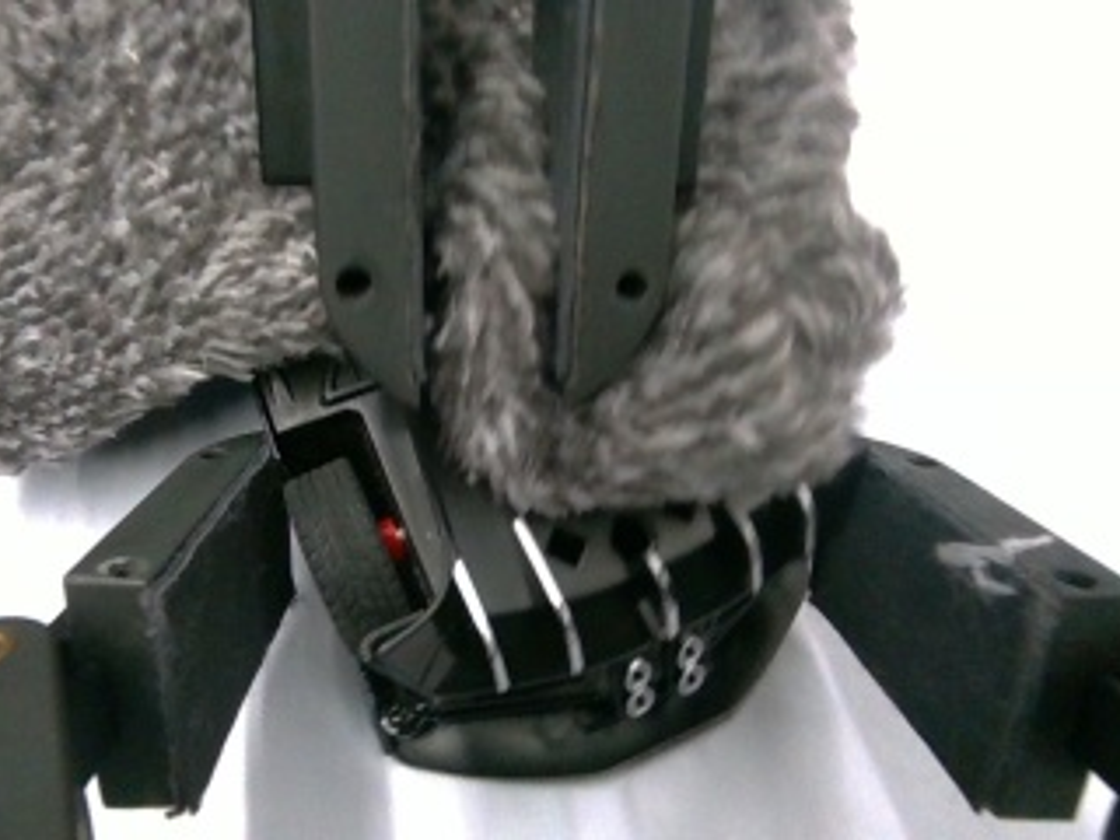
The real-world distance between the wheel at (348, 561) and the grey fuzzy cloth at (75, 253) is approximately 46 mm.
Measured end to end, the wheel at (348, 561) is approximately 17 mm.
